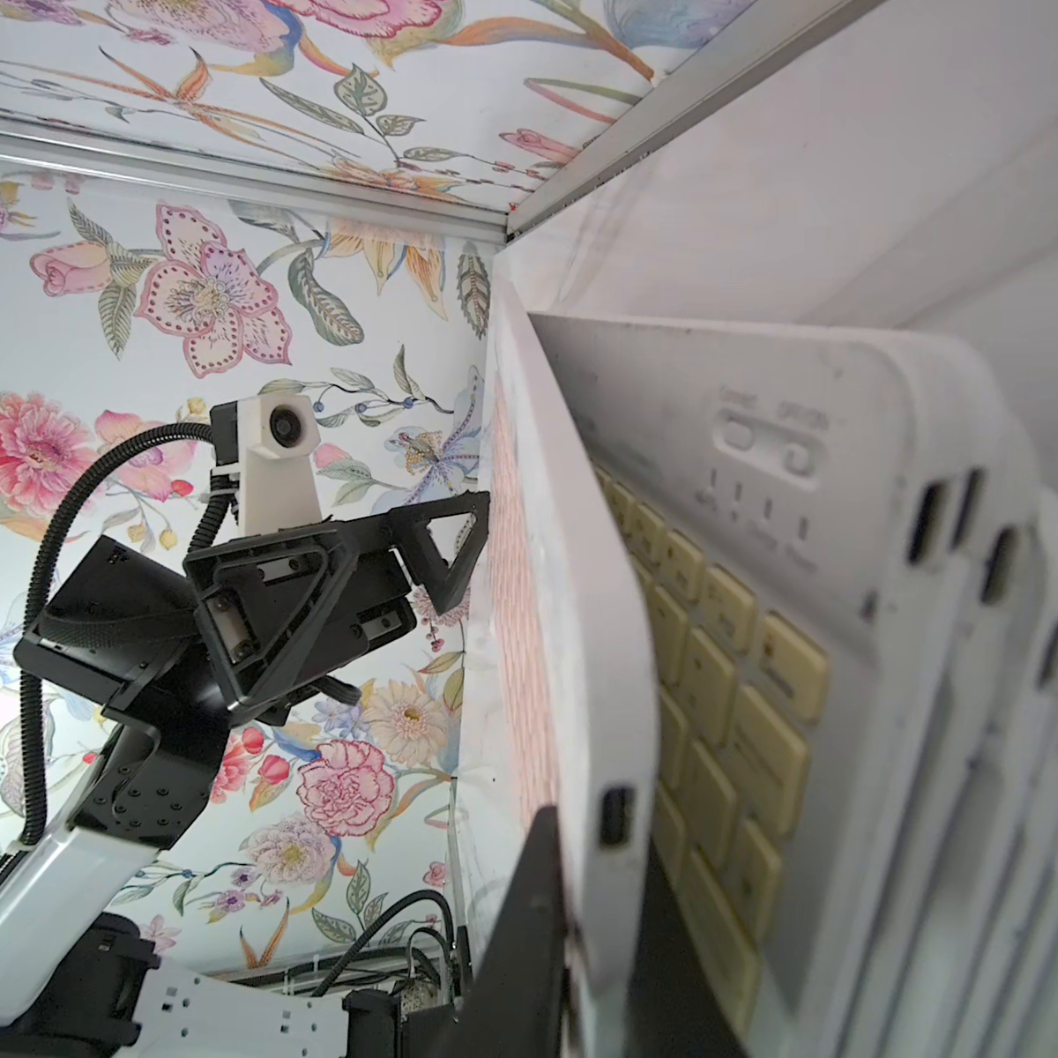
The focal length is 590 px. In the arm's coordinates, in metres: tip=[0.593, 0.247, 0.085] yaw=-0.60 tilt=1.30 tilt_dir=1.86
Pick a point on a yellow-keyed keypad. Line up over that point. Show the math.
Yellow-keyed keypad: at (718, 698)
Spot straight below the gripper: (697, 833)
Error right in the image ≈ 0.010 m
Error up in the image ≈ 0.021 m
Image right, in the arm's axes = (cos(yaw), sin(yaw)) = (cos(-0.60), sin(-0.60)) = (0.825, -0.565)
Image up, in the arm's axes = (-sin(yaw), cos(yaw)) = (0.565, 0.825)
Move = error right * image right + error up * image up = 0.010 * (0.825, -0.565) + 0.021 * (0.565, 0.825) = (0.020, 0.012) m
Goal = tip + move = (0.593, 0.247) + (0.020, 0.012) = (0.613, 0.259) m
Length of the move = sqrt(0.020^2 + 0.012^2) = 0.023 m
Already lined up (within 0.02 m)? 0.023 >= 0.02, so no
